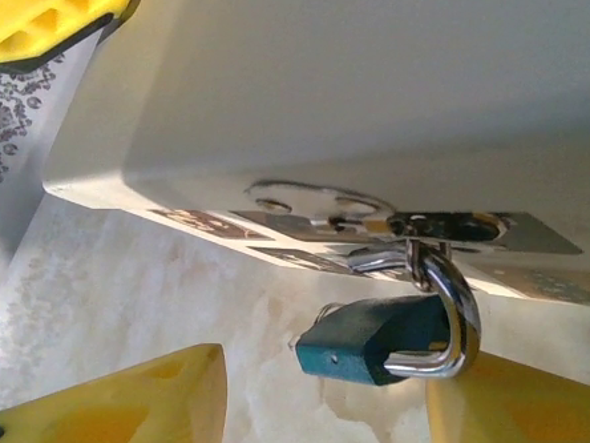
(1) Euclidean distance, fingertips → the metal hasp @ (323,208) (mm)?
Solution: 39 millimeters
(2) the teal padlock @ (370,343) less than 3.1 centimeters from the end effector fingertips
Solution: Yes
